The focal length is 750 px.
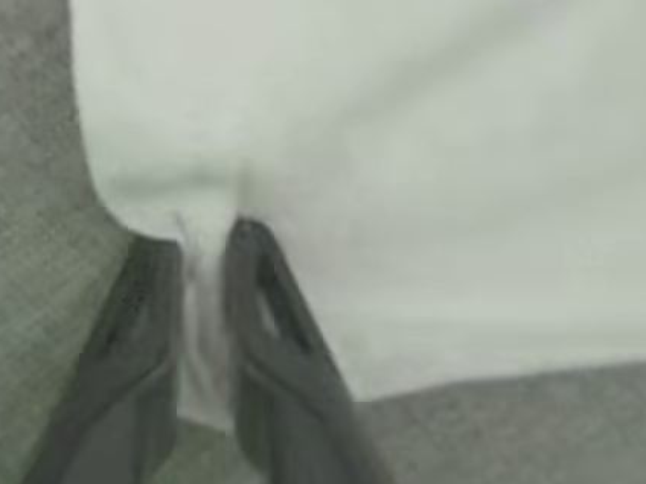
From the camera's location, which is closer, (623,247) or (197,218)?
(197,218)

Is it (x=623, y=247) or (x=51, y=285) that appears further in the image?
(x=623, y=247)

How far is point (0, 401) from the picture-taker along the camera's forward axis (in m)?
0.09

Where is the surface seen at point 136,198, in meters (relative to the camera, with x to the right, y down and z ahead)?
(-0.024, -0.006, 0.094)

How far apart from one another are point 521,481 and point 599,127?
0.173 ft

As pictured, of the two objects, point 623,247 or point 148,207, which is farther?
point 623,247

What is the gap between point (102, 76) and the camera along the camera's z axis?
90mm

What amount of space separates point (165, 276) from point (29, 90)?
1.13 inches

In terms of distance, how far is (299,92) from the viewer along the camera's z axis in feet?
0.33

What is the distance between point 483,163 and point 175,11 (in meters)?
0.05

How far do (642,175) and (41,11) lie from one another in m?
0.09

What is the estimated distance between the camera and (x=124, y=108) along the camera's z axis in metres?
0.09

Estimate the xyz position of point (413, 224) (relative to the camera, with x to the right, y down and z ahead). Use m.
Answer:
(0.012, -0.003, 0.108)

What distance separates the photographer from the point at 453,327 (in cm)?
11.2

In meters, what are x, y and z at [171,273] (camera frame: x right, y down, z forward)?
(-0.019, 0.004, 0.091)

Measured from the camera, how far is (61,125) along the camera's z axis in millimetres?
88

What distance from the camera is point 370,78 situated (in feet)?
0.34

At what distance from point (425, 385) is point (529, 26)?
5.2 centimetres

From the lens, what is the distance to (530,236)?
0.11m

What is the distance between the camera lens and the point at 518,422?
116 millimetres
